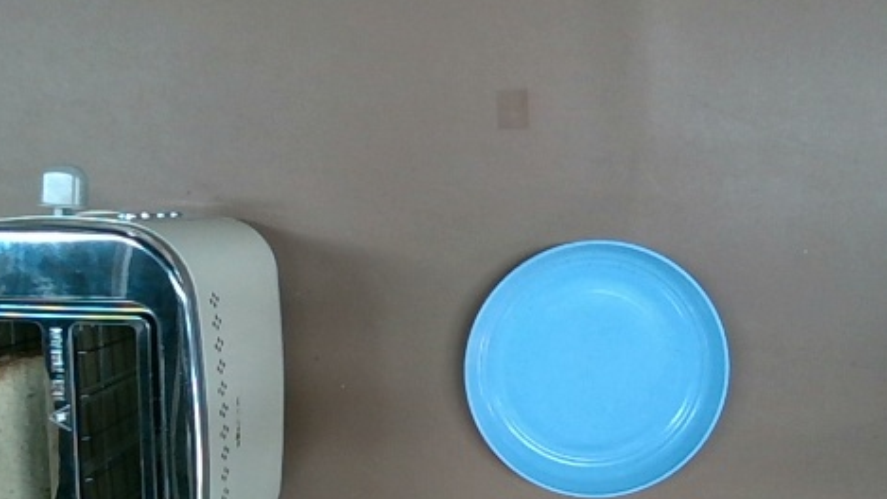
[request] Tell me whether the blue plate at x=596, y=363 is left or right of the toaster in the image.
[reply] Right.
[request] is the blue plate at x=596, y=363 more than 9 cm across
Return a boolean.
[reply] True
